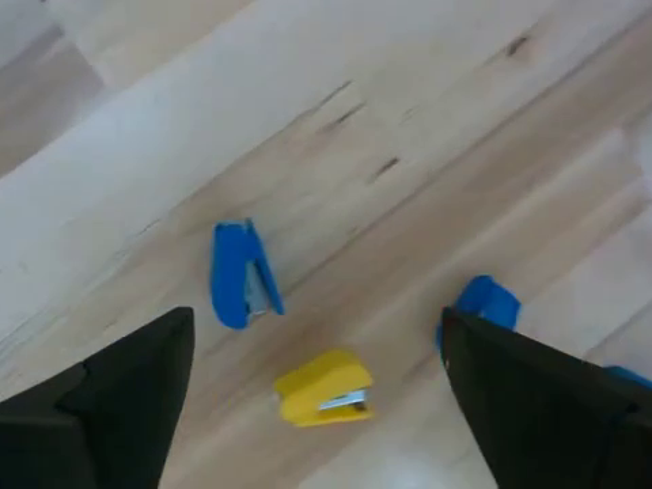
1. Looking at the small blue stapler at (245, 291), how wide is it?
2.2 cm
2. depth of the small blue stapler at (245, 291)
16.1 cm
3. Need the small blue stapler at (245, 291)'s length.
3.7 cm
